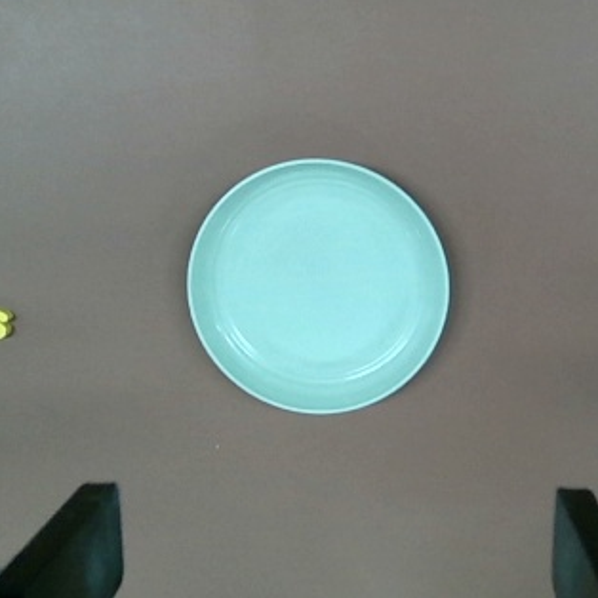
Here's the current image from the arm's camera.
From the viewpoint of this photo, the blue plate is 0.576 m away.
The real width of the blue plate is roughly 0.199 m.
